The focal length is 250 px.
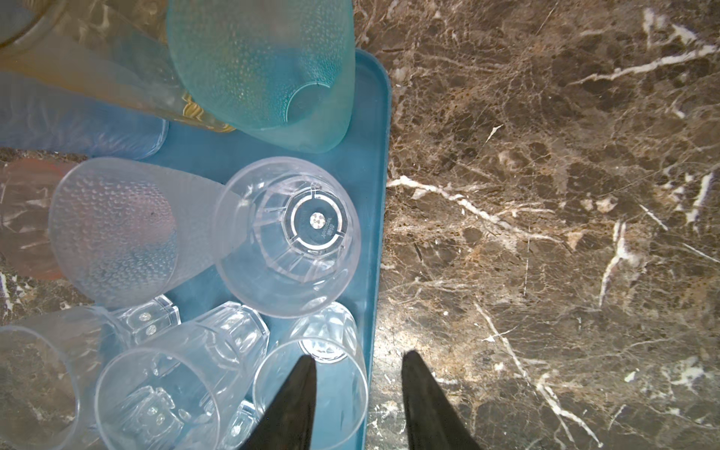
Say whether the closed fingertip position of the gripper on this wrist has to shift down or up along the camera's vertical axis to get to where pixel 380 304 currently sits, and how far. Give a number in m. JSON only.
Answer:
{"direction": "down", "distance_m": 0.021}

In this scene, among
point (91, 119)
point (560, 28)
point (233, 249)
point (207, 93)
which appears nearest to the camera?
point (207, 93)

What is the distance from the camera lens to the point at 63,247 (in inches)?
5.46

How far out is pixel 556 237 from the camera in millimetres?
218

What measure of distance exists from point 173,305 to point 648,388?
0.445 m

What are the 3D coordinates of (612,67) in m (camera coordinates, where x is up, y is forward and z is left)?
(0.117, 0.202, -0.202)

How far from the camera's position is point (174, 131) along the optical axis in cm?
23.1

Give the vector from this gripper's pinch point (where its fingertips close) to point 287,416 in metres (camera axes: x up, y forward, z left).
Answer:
(0.004, -0.030, 0.017)

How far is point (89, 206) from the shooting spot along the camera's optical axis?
0.475 ft

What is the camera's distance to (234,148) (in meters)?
0.227

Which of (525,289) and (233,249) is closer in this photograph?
(233,249)

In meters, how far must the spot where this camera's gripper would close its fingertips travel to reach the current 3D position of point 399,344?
0.160

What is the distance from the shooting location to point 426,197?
22.3cm

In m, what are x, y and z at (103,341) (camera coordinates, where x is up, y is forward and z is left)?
(-0.079, 0.180, 0.183)

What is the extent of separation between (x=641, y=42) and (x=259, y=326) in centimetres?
39.2

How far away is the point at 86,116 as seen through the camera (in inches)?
6.89

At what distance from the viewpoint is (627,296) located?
21.8 cm

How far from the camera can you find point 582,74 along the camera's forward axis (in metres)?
0.204

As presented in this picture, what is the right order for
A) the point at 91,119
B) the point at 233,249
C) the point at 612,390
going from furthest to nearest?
the point at 612,390
the point at 91,119
the point at 233,249

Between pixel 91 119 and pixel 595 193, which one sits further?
pixel 595 193

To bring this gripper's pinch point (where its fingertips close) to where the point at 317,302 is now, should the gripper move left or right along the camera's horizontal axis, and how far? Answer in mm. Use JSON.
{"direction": "left", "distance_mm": 25}

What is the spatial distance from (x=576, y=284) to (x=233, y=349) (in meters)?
0.288

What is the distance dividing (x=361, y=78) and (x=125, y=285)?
0.216 meters

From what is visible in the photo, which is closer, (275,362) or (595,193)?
(275,362)

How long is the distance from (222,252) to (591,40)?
12.19 inches

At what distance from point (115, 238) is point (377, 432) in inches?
10.60

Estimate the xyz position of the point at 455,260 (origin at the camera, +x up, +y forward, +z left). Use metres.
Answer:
(-0.031, 0.227, -0.086)
